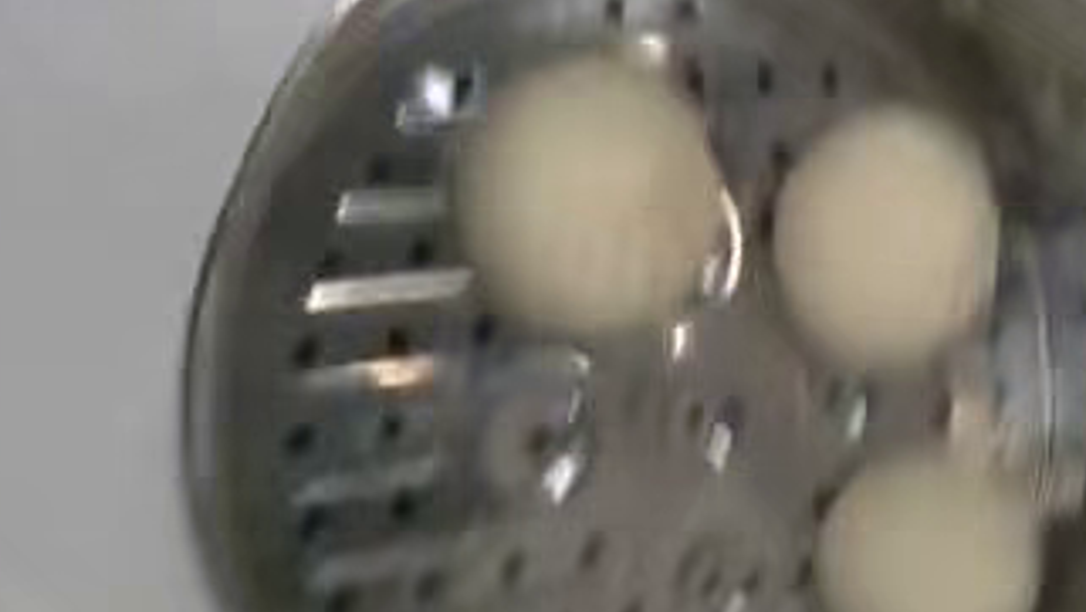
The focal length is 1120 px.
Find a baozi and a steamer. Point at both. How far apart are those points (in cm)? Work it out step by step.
Baozi: pixel (600, 187), depth ≈ 29.1 cm
Steamer: pixel (262, 420), depth ≈ 29.5 cm
Gap in the image plane ≈ 10.9 cm
Depth gap = 29.5 − 29.1 = 0.4 cm
Distance = √(gap in the image plane² + depth gap²) = √(10.9² + 0.4²) = 10.9 cm
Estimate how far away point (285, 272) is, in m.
0.295
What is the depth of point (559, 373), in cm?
33.0
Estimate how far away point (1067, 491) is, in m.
0.377
